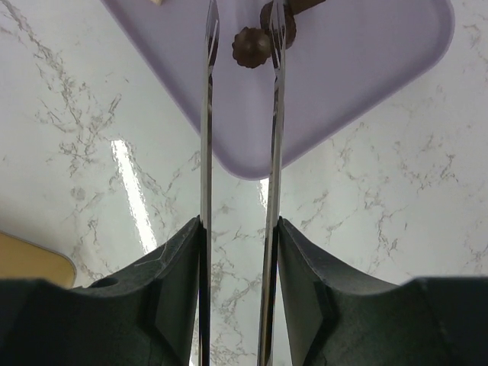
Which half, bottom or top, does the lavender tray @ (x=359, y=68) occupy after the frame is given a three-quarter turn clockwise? top
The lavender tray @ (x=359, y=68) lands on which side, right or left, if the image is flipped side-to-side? left
